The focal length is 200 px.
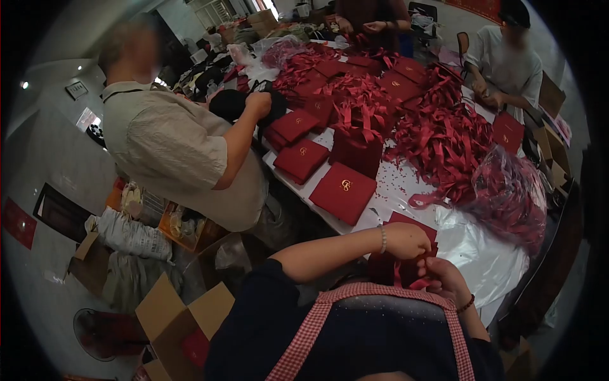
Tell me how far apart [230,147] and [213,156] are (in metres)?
0.06

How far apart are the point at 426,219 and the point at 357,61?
77.9 cm

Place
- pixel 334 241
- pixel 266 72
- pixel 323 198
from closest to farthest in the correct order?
pixel 334 241, pixel 323 198, pixel 266 72

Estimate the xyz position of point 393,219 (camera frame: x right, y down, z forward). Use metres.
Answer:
(0.251, 0.068, 0.467)

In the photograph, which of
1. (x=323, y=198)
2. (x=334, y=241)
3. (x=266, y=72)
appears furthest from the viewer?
(x=266, y=72)

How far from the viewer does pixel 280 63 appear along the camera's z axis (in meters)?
1.00

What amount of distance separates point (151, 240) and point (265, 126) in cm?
180.0

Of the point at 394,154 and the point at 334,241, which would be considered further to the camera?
the point at 394,154

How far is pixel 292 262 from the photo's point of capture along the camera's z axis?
0.32 meters

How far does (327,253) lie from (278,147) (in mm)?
491

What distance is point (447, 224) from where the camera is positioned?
431 millimetres

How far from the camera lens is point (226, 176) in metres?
0.41

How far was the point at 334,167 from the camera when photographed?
559 millimetres

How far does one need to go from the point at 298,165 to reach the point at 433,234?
460 millimetres

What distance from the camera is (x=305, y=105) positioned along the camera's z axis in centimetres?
76.7

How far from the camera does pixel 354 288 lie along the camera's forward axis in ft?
0.85

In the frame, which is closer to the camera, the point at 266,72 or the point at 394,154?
the point at 394,154

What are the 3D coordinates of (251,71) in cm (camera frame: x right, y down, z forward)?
(-32.2, -84.6, 111.9)

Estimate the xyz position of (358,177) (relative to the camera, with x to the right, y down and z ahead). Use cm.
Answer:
(17.0, -4.7, 53.4)

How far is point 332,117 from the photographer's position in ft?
2.41

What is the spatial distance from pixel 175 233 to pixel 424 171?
71.18 inches

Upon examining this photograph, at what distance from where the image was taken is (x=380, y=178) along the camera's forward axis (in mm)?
563
